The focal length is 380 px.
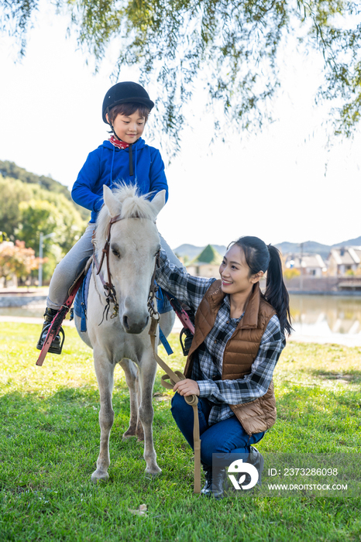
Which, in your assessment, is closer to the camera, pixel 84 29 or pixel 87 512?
pixel 87 512

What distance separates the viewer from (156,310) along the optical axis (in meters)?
2.80

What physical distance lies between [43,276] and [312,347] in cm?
4060

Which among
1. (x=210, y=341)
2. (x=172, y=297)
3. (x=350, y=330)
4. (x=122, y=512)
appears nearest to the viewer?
(x=122, y=512)

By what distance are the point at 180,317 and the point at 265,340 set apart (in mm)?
980

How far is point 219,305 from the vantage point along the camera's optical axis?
289 cm

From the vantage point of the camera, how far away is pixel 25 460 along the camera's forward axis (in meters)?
3.12

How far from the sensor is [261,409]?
270 centimetres

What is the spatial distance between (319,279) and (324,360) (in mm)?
53606

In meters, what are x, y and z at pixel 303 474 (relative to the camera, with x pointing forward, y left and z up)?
(2.87, -0.92, -1.53)

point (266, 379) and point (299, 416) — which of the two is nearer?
point (266, 379)

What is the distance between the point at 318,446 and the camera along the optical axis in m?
3.39

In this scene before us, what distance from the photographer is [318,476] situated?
284 cm

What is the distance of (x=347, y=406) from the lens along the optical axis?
4805mm

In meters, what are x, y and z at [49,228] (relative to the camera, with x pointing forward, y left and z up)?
(46.34, 15.93, 5.12)

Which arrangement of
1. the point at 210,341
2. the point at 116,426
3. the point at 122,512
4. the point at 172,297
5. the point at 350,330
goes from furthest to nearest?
the point at 350,330, the point at 116,426, the point at 172,297, the point at 210,341, the point at 122,512

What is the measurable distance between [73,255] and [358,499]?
288 centimetres

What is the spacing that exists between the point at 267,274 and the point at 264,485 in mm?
1503

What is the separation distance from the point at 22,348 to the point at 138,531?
6779mm

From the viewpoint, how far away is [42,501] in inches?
98.3

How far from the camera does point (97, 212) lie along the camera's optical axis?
3.26 m

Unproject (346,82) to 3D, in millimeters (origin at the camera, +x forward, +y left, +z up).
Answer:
(6715, -2921, 3316)

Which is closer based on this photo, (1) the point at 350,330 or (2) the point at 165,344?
(2) the point at 165,344
